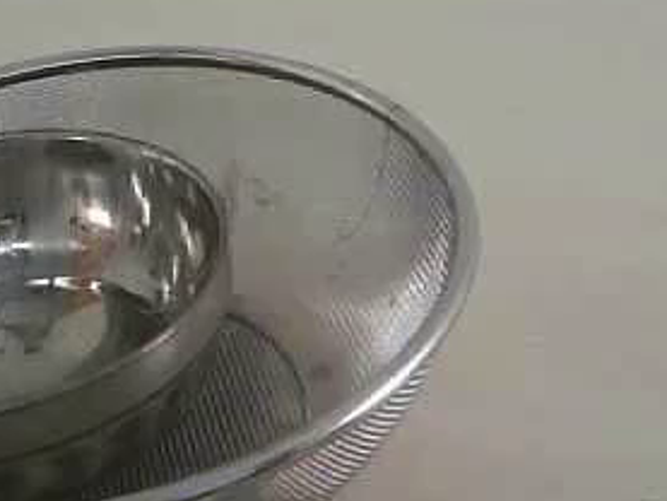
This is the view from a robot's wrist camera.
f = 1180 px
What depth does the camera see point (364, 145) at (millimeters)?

Approximately 358 millimetres.

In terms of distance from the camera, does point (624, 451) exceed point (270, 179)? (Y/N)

N.

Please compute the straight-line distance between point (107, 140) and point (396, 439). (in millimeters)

Approximately 117 millimetres.

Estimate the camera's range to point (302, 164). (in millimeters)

Approximately 371 millimetres.

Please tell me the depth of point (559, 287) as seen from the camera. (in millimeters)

Approximately 377 millimetres.

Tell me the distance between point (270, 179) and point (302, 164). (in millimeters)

Approximately 11 millimetres.

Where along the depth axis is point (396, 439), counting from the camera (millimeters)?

Approximately 325 millimetres.

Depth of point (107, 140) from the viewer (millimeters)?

Approximately 338 millimetres.

